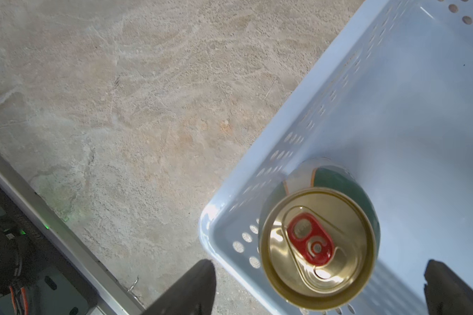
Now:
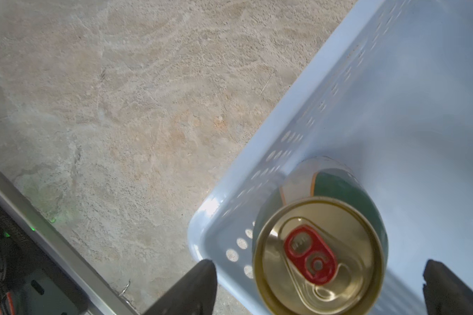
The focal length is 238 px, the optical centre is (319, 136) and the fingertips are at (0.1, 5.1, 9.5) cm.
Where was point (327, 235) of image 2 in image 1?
[325, 222]
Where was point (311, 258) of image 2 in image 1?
[311, 242]
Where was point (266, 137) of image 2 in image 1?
[270, 137]
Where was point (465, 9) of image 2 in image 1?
[452, 22]
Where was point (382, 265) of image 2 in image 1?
[374, 248]
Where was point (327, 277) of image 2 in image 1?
[325, 259]
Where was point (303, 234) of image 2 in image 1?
[304, 221]
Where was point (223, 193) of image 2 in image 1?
[231, 189]
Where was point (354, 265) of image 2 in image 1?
[349, 249]
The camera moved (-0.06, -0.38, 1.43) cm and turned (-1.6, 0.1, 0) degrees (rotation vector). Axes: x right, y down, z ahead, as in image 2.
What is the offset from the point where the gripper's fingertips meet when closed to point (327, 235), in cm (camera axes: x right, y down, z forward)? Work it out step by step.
Match in image 1: (325, 222)
Lens distortion: small
With the camera's turn undone = (325, 222) rotated by (1.6, -0.1, 0) degrees = (325, 215)
Shift in y = 215 - 235 = -20 px
Pixels from centre = 215 - 136 = 79 px
Depth = (focal length * move down - pixels from centre * move ahead) / shift = (238 * (-0.38) - 79 * 1.43) / (-20) = (-90.44 - 112.97) / (-20) = -203.41 / (-20) = 10.2 cm
Right of the camera ~ 0.4 cm
Down from the camera ~ 4.0 cm
From the fingertips = (right, down, depth) - fingertips = (0.4, 4.0, 10.2) - (0.1, 5.1, 9.5) = (0.3, -1.1, 0.7) cm
Would the fingertips close on that exact spot? maybe
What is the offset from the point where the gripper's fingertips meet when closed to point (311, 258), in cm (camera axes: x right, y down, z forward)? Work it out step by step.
Match in image 1: (311, 242)
Lens distortion: small
With the camera's turn undone = (311, 242) rotated by (1.6, -0.1, 0) degrees = (311, 234)
Shift in y = 234 - 258 = -24 px
Pixels from centre = 234 - 136 = 98 px
Depth = (focal length * move down - pixels from centre * move ahead) / shift = (238 * (-0.38) - 98 * 1.43) / (-24) = (-90.44 - 140.14) / (-24) = -230.58 / (-24) = 9.6 cm
Right of the camera ~ -0.3 cm
Down from the camera ~ 4.6 cm
From the fingertips = (right, down, depth) - fingertips = (-0.3, 4.6, 9.6) - (0.1, 5.1, 9.5) = (-0.4, -0.5, 0.1) cm
Would the fingertips close on that exact spot? yes
